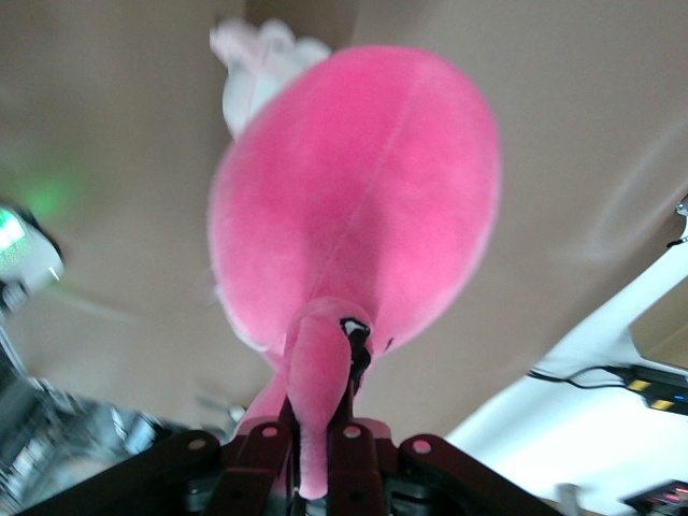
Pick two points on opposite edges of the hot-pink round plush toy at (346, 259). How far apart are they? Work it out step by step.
Physical span ≈ 12.1 cm
Opposite edges: (217, 174), (435, 318)
Span in pixels = √((435 − 217)² + (318 − 174)²) = 261 px
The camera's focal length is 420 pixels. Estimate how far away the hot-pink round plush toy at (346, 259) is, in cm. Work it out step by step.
Depth = focal length × physical span / span in pixels = 420 × 12.1 / 261 = 19.5 cm
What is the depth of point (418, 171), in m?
0.18
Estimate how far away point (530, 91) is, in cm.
47.0
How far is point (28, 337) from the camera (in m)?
1.08
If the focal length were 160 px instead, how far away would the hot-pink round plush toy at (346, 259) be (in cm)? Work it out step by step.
Depth = focal length × physical span / span in pixels = 160 × 12.1 / 261 = 7.4 cm
